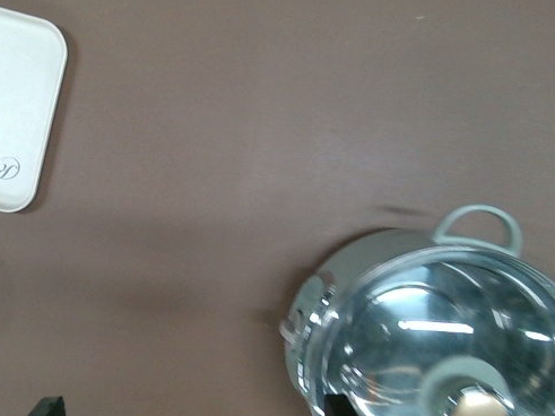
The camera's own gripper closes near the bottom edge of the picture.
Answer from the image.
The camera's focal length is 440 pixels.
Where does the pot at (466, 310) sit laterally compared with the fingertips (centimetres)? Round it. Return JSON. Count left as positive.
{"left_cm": -24}
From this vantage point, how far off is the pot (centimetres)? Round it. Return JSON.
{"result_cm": 41}
